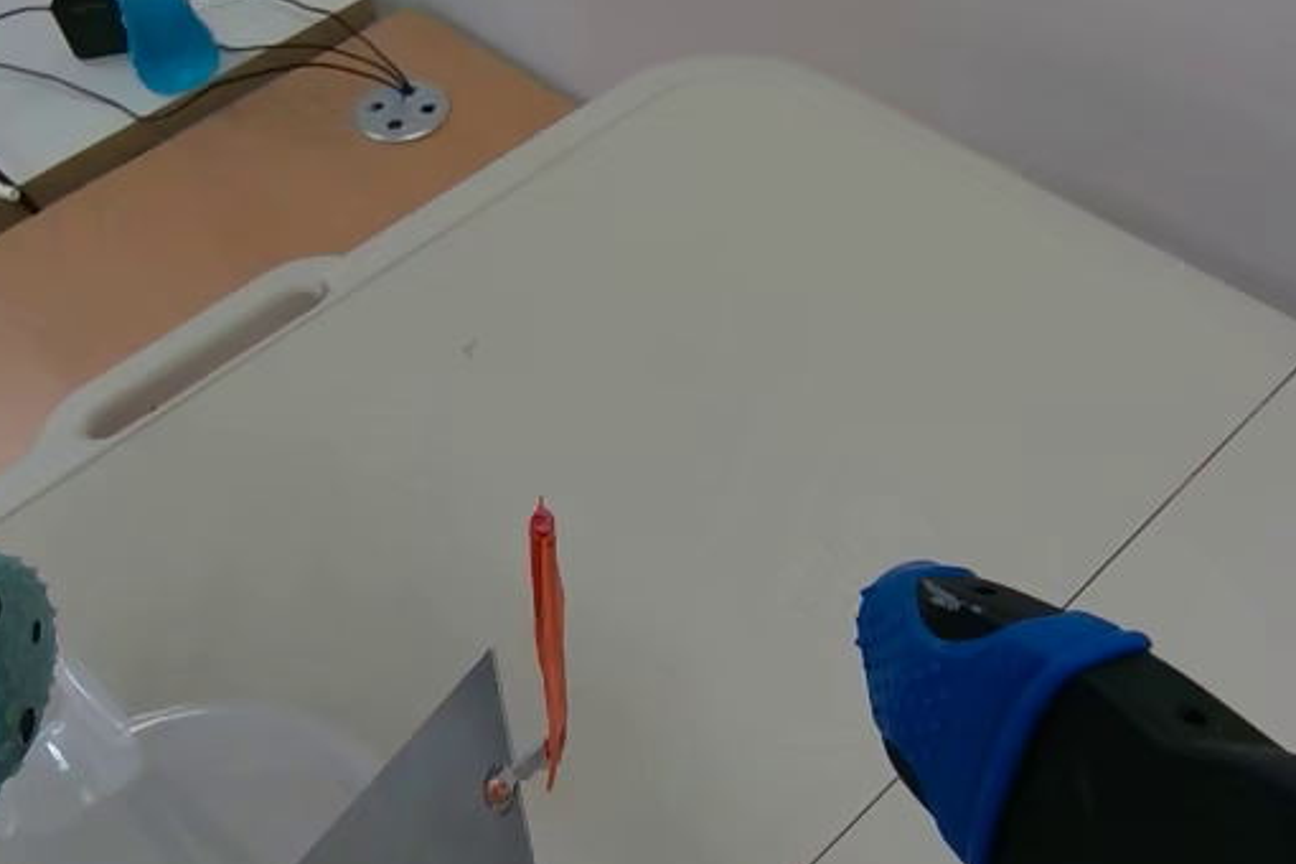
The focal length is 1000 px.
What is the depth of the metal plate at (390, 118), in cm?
81.3
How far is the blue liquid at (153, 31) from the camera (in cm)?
80.3
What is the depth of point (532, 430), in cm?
33.2
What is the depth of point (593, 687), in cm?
28.4
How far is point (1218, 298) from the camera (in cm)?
33.7
